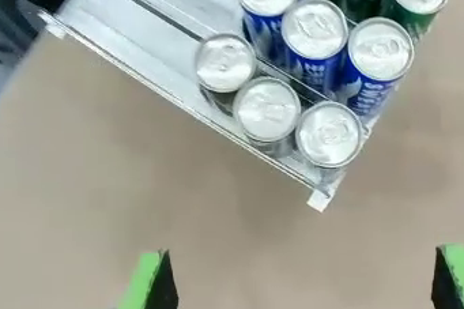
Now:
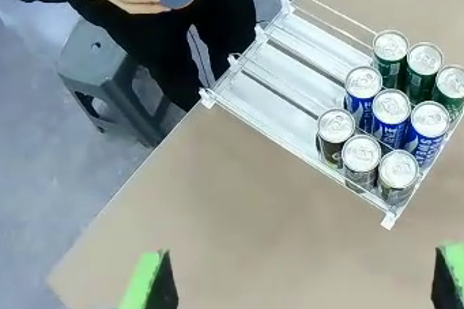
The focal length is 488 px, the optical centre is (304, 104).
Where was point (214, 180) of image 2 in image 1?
[67, 144]
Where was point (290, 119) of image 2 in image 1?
[169, 47]
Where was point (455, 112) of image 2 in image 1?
[419, 35]
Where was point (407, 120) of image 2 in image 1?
[342, 50]
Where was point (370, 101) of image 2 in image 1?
[280, 20]
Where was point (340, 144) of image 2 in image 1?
[232, 95]
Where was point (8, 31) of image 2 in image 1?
out of view
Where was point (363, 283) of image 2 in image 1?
[285, 291]
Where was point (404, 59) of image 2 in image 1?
out of view
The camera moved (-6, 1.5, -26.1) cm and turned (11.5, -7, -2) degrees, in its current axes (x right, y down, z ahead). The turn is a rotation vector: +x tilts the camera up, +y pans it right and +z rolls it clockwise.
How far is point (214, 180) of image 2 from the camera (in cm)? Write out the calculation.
In image 1: (67, 144)
Lens distortion: too large to triangulate
Depth by eye ≈ 77.2 cm
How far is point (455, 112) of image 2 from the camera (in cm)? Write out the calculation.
In image 1: (419, 35)
Lens distortion: too large to triangulate
Depth by eye ≈ 68.5 cm
